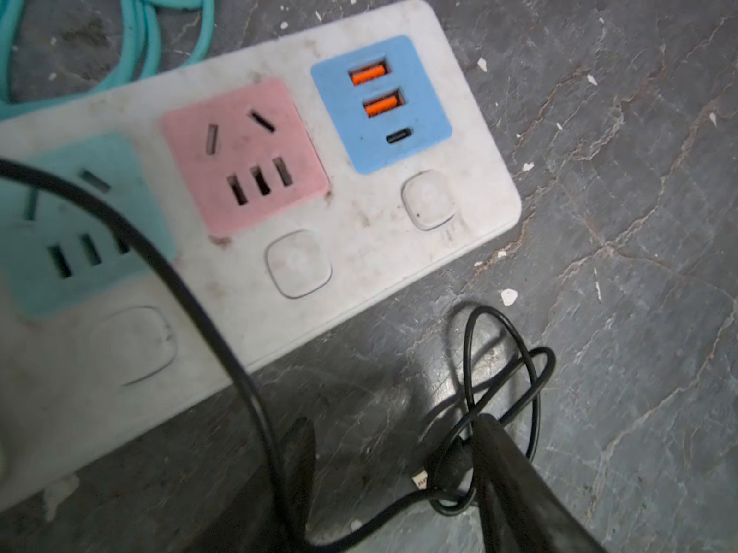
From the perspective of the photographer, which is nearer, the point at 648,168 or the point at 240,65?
the point at 240,65

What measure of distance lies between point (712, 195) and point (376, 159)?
0.187 m

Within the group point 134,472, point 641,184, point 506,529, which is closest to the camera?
point 506,529

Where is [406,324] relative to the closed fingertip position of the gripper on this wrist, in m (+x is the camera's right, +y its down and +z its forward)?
(0.007, -0.030, 0.023)

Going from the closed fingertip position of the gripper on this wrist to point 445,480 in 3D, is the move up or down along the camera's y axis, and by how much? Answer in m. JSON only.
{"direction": "down", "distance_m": 0.025}

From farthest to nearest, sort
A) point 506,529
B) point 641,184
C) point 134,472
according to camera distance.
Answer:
point 641,184 > point 134,472 > point 506,529

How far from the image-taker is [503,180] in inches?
3.77

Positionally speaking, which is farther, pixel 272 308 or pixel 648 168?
pixel 648 168

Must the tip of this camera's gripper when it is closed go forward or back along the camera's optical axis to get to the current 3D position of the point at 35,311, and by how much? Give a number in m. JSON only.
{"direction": "back", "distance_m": 0.018}

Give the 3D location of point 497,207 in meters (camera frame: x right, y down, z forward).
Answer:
(0.042, -0.021, 0.095)

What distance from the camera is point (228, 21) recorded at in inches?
4.63

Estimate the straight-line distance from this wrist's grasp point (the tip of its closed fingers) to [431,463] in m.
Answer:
0.033

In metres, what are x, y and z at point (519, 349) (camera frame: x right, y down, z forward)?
(0.063, 0.028, 0.124)

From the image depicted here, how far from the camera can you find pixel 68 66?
0.360ft

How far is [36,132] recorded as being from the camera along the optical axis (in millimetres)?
80

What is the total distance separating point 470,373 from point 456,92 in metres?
0.095

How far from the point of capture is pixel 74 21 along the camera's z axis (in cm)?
11.1

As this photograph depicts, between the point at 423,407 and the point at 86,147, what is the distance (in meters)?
0.124

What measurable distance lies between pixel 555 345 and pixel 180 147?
14.8cm

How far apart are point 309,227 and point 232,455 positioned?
76 millimetres

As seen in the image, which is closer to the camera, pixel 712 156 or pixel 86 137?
pixel 86 137

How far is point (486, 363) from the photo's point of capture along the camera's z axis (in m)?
0.123

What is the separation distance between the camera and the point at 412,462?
11.7cm

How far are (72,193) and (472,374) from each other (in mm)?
131

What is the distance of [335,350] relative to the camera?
115 millimetres

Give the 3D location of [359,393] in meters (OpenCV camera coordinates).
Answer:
(-0.003, 0.039, 0.115)

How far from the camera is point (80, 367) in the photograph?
0.078m
